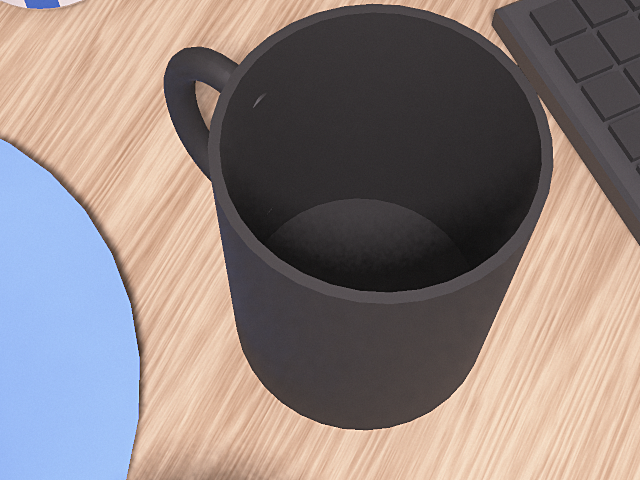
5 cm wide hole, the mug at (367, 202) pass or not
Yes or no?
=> no
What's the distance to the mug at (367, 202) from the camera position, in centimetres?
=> 39.2 cm
